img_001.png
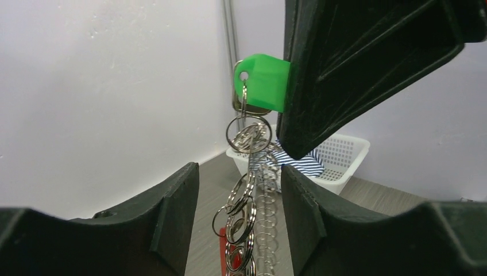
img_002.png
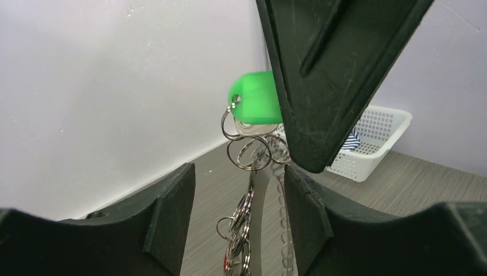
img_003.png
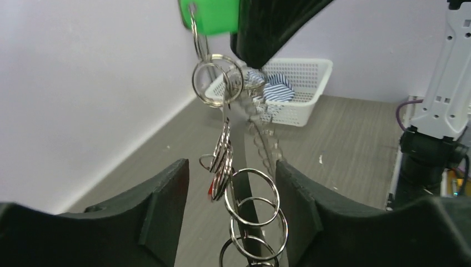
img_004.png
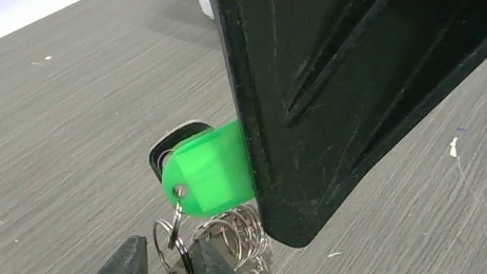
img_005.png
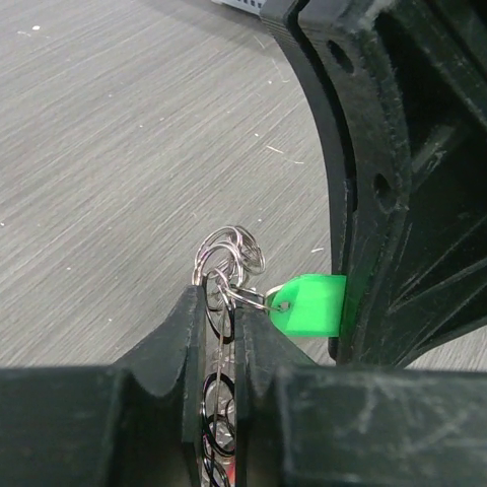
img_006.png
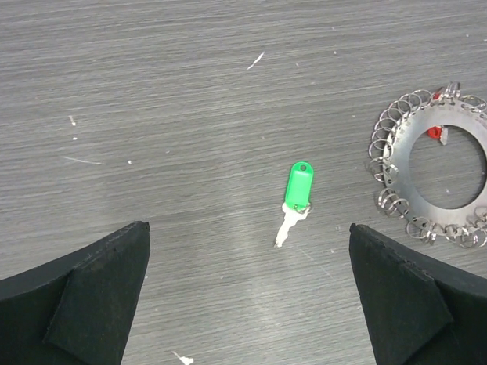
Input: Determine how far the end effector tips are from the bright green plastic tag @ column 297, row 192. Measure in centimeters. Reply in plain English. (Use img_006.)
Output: The separation between the fingertips and the bright green plastic tag @ column 297, row 192 measures 17.8cm.
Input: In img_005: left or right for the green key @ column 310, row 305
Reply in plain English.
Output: Relative to my fingers, the green key @ column 310, row 305 is on my right.
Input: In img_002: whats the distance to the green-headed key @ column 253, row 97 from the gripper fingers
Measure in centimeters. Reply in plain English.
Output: The gap between the jaw tips and the green-headed key @ column 253, row 97 is about 6.0cm.
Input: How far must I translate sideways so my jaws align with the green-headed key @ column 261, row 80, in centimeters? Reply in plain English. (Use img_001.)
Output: Seen from the wrist camera, the green-headed key @ column 261, row 80 is offset from the fingertips by 1.0cm to the right.
